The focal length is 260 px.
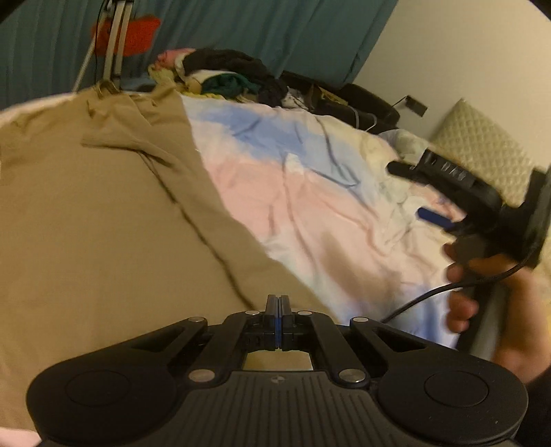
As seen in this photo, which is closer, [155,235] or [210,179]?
[155,235]

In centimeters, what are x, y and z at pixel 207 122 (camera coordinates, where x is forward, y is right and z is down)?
(50.8, -15.6, -25.5)

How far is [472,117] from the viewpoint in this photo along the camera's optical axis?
99.6 centimetres

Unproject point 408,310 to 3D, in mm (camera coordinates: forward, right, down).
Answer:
(359, 205, 114)

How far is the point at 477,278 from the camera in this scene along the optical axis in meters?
0.17

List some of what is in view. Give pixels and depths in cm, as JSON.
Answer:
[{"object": "tan garment", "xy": [103, 213], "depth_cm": 26.1}, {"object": "pastel duvet", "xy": [309, 206], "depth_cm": 44.5}]

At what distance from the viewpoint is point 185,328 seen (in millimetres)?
86

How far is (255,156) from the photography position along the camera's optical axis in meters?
0.49

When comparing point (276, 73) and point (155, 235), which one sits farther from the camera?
point (276, 73)

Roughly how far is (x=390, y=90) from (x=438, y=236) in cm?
153.2

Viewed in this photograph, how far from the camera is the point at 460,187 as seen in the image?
0.558 ft

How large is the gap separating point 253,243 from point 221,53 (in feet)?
3.87

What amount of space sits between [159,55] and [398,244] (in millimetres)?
1434

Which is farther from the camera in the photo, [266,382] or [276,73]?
[276,73]

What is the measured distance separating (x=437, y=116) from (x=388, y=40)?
0.80 meters

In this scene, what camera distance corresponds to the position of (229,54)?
1.03m

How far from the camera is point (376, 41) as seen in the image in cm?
151.1

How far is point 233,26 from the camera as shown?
116.2cm
